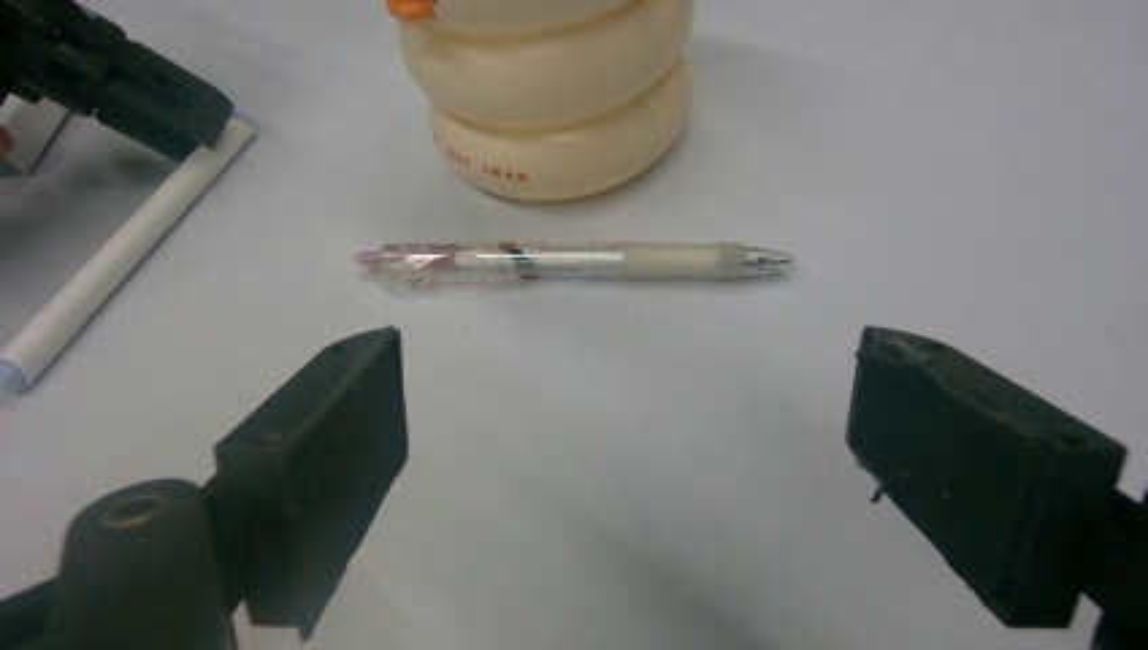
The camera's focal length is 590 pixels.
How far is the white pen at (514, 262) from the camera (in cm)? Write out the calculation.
True size ~ 14.6 cm
Opposite edges: (364, 266), (791, 256)
Size in the image = sqrt((791 - 364)**2 + (266 - 256)**2) = 427 px
Depth = focal length * true size / size in the image = 590 * 14.6 / 427 = 20.2 cm
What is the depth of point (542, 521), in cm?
15.1
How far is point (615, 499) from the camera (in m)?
0.152
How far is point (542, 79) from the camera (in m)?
0.171
